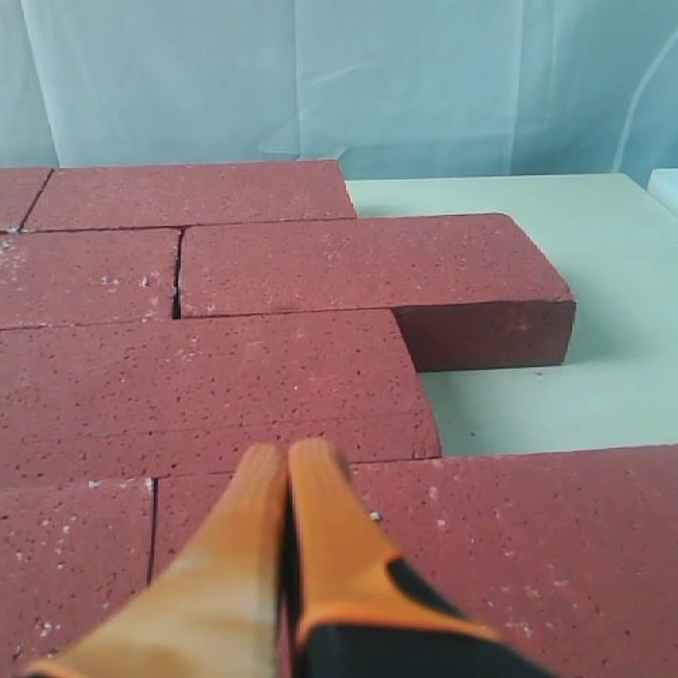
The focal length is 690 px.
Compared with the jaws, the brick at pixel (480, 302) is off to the right.
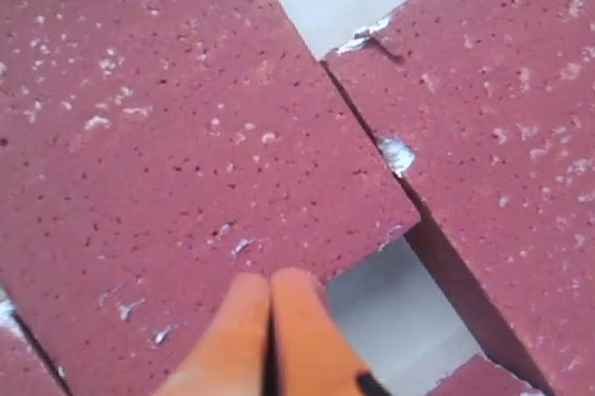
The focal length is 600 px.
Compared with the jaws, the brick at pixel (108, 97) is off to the left.
